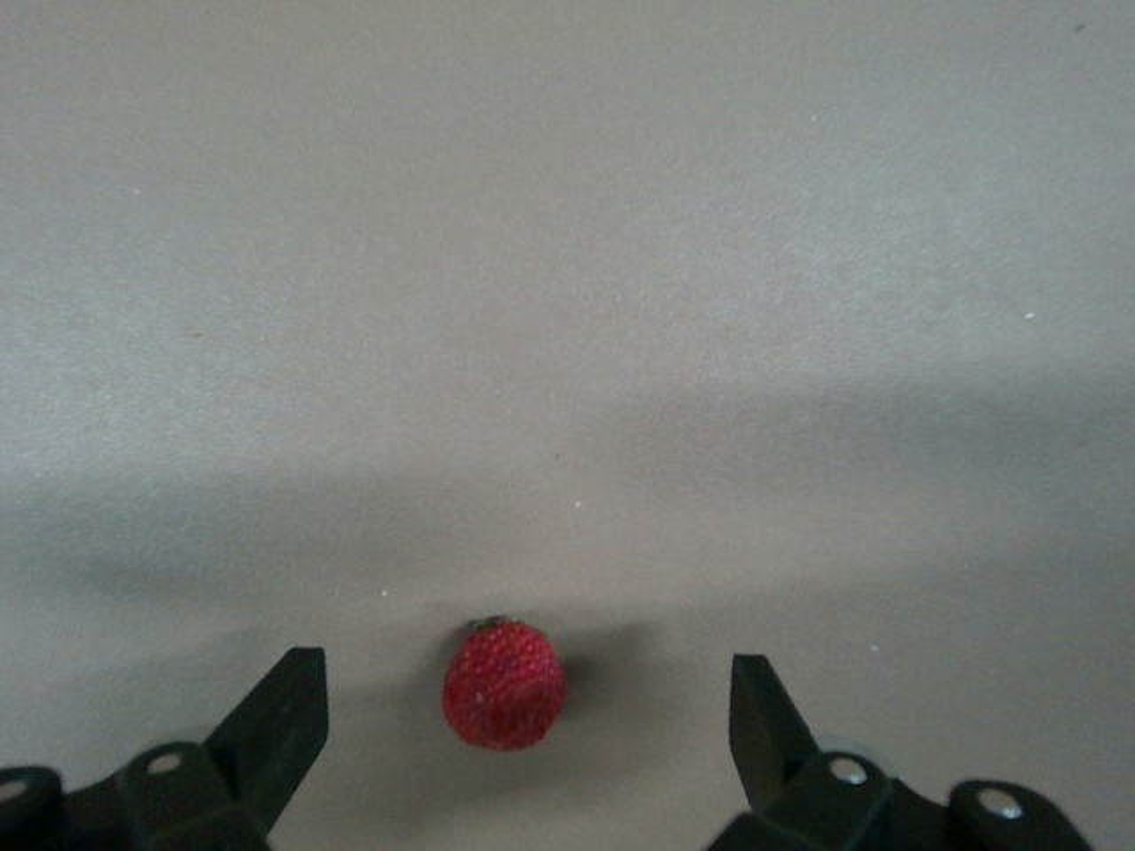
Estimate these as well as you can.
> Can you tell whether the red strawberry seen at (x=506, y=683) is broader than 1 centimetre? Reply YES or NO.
YES
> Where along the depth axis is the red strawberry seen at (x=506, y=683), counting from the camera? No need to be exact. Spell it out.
Seventeen centimetres
